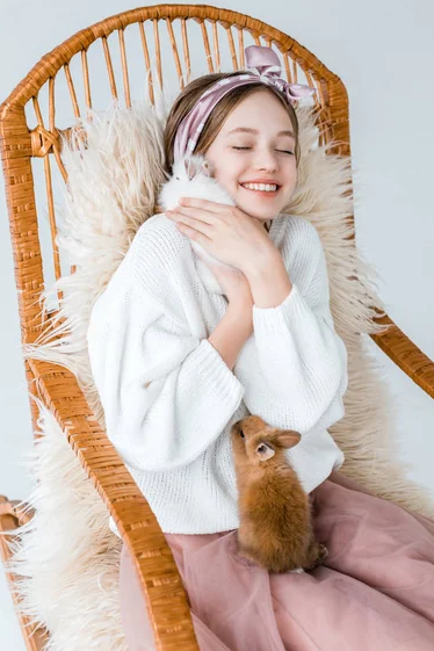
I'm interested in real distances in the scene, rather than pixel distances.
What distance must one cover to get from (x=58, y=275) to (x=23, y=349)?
138 millimetres

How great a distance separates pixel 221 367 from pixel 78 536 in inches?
14.8

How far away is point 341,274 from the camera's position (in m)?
1.70

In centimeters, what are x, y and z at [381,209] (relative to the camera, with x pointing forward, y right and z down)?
(231, 38, -27)

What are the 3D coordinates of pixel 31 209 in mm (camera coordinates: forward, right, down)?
(1572, -295, -185)

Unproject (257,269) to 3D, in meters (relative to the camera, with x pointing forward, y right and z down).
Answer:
(1.37, 0.06, -0.08)

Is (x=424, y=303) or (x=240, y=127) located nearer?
(x=240, y=127)

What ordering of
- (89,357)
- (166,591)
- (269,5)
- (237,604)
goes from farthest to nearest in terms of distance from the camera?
(269,5) > (89,357) > (237,604) > (166,591)

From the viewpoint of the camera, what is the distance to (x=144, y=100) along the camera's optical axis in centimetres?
160

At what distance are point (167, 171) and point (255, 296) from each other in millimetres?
302

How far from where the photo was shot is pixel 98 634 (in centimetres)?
136

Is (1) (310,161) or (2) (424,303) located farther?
(2) (424,303)

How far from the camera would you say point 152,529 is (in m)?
1.11

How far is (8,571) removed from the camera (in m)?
1.58

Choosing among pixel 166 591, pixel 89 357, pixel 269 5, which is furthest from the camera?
pixel 269 5

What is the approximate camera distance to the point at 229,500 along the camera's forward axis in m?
1.40

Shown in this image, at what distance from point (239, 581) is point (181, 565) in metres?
0.10

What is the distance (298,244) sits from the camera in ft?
5.10

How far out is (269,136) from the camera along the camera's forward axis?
145 cm

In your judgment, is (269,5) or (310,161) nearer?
(310,161)

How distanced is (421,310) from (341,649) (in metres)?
1.27

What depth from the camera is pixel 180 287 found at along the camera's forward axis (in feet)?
4.55

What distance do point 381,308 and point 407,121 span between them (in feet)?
2.48
